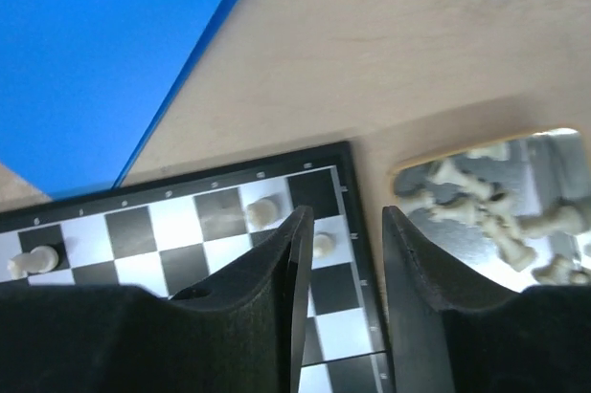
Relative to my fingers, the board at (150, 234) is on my left.
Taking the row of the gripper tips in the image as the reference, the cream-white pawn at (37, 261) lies below it.
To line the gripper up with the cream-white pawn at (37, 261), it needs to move 20.2 cm left.
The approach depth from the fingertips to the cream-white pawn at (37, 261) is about 4.0 cm.
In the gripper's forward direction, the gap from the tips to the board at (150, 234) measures 5.9 cm.
